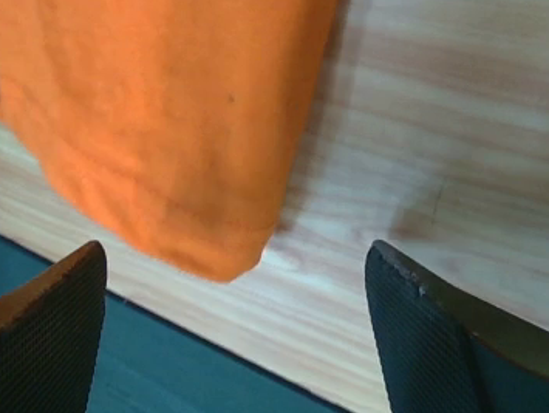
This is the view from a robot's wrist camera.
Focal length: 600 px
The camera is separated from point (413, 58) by 0.12 m.
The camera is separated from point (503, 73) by 0.12 m.
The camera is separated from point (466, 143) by 0.13 m.
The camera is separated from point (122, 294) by 0.24 m.
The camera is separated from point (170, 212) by 0.16 m.
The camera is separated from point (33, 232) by 0.26 m.
